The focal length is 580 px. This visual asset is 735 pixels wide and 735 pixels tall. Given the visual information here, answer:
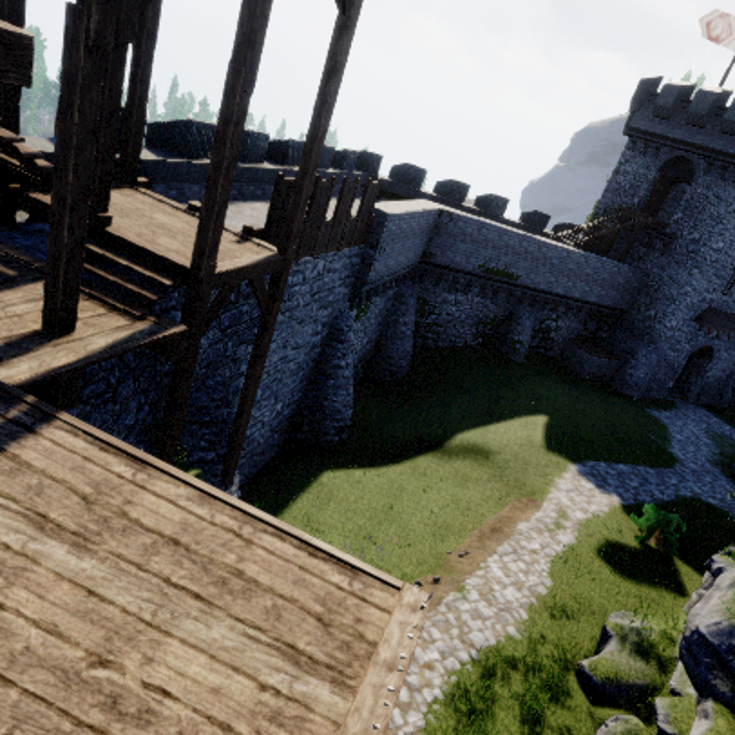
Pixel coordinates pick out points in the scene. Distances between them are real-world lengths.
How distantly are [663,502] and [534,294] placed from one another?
14555 millimetres

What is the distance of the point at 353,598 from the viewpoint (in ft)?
16.8

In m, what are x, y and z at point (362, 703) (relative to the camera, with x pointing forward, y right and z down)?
(4.14, -0.03, 2.52)

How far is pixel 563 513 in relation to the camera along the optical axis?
1919cm

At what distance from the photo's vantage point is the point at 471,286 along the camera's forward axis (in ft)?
103

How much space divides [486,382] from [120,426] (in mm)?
22728

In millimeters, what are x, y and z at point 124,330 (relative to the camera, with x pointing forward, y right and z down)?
(8607, -3446, -485)

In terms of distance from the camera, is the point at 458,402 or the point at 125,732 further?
the point at 458,402

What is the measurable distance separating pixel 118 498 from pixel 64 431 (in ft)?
3.73

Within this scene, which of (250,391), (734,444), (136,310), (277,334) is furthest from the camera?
(734,444)

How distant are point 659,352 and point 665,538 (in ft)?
62.0

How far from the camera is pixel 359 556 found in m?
14.3

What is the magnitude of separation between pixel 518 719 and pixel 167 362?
10129 mm

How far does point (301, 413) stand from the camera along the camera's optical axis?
2178 cm

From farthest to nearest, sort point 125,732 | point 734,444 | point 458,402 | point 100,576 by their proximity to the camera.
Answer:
point 734,444 > point 458,402 > point 100,576 > point 125,732

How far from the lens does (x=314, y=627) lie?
4694 millimetres

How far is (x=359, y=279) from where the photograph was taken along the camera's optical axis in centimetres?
2155

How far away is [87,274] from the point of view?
10023mm

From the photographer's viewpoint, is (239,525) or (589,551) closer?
(239,525)

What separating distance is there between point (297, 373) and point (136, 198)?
28.4 feet

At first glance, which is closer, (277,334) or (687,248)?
(277,334)

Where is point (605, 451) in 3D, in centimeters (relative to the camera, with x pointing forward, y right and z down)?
(2519, 1076, 385)

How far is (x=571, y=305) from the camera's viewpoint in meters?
34.8
